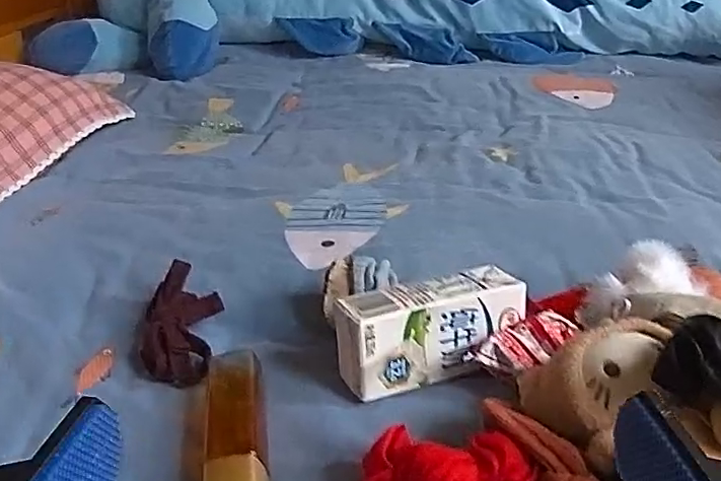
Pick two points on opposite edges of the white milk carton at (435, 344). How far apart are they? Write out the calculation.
True span: about 6.1 cm
Edge pixels: (424, 281), (442, 381)
Span in the image = sqrt((442 - 424)^2 + (381 - 281)^2) = 102 px
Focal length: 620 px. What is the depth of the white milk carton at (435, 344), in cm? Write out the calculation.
Depth = focal length * true span / span in the image = 620 * 6.1 / 102 = 37.1 cm
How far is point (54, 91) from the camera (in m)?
0.74
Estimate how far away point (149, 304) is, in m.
0.43
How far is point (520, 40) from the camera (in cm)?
103.4
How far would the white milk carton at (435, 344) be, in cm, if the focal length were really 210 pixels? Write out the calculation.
Depth = focal length * true span / span in the image = 210 * 6.1 / 102 = 12.6 cm
